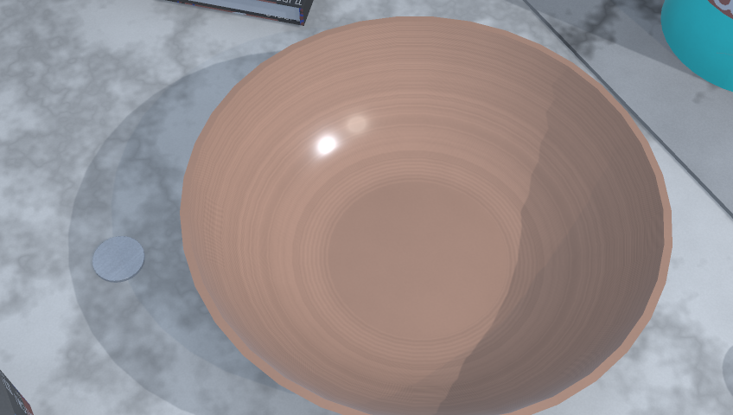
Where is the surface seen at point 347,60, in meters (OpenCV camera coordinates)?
(-0.008, -0.064, 0.387)

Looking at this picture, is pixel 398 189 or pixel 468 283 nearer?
pixel 468 283

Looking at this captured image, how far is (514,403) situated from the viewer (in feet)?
1.010

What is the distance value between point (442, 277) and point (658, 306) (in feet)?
0.294

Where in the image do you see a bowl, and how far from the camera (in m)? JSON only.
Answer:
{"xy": [426, 220], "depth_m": 0.384}

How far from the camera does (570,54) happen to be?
0.443 m

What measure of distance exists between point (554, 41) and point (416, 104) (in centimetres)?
9.4

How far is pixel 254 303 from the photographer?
34.1 cm

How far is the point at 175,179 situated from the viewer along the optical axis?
39.8 centimetres

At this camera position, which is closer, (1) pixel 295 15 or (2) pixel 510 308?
(2) pixel 510 308

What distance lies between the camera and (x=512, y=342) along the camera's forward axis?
1.146 feet

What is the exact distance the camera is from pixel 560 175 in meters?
0.380

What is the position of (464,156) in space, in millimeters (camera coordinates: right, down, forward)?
(44, -23, 398)

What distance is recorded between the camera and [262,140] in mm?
375

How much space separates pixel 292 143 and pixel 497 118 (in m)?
0.091

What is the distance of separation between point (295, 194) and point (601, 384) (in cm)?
14.7

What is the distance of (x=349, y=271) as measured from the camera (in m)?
0.370

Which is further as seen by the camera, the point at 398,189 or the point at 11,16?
the point at 11,16
